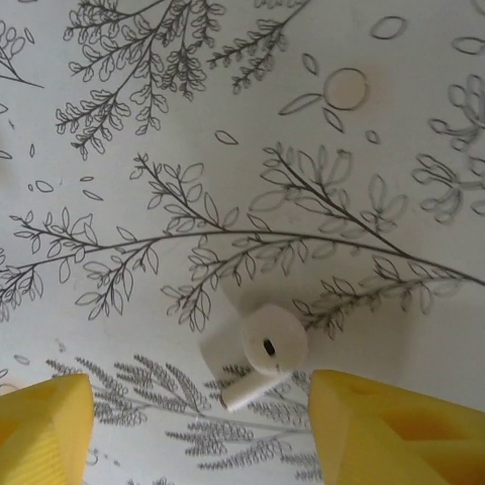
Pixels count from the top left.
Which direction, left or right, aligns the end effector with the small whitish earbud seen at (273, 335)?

Right

